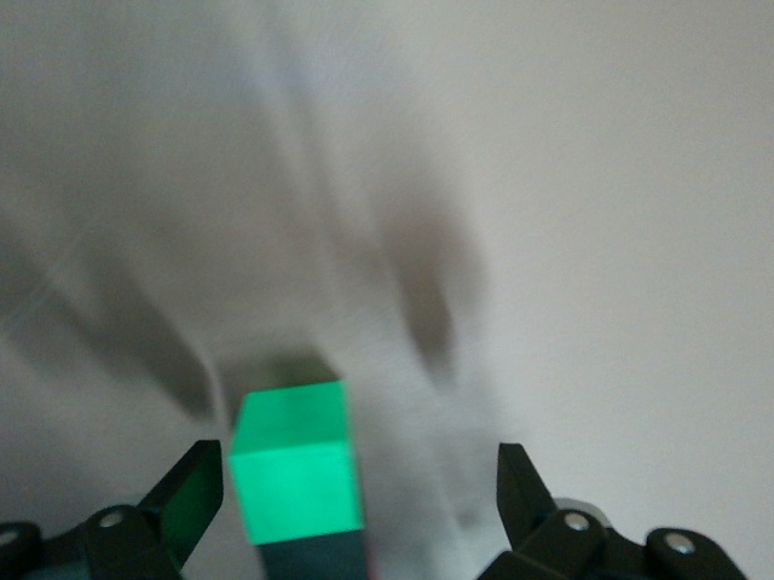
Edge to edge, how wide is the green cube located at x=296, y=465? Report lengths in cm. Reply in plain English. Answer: To fit around the green cube located at x=296, y=465, the fingers should spread 3.4 cm.
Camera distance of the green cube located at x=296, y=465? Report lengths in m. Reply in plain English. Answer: The green cube located at x=296, y=465 has a depth from the camera of 0.131 m.
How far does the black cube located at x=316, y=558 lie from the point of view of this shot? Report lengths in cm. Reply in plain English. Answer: The black cube located at x=316, y=558 is at a depth of 14.6 cm.
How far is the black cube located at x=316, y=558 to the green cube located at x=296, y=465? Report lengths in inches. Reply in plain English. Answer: The 3D distance between the black cube located at x=316, y=558 and the green cube located at x=296, y=465 comes to 1.5 in.
